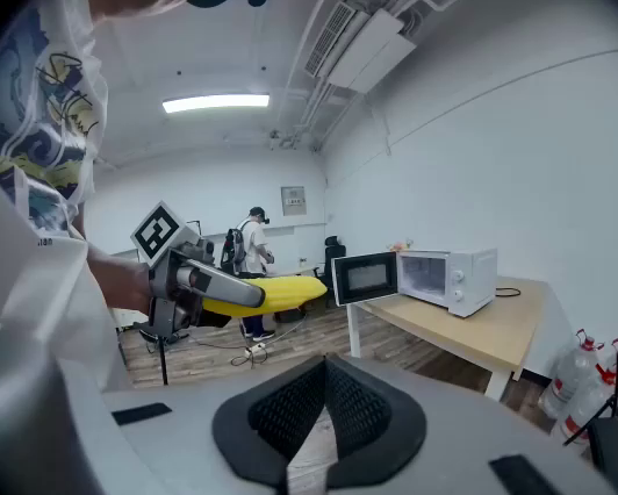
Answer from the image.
1. How long would a straight line from the spot at pixel (393, 210) to the corn at (273, 292) be (centimeters)? Tell me briefly.
Roughly 200 centimetres.
2. The spot at pixel (346, 189) vs the corn at (273, 292): is the first one nearer the camera? Reply YES or NO.
NO
3. Camera distance of the spot at pixel (393, 210) (centimeters)? Tell me briefly.
Somewhere near 186 centimetres.
4. Is the spot at pixel (309, 246) nearer to the point the photo was taken from than the spot at pixel (302, 264)? Reply YES or NO.
NO
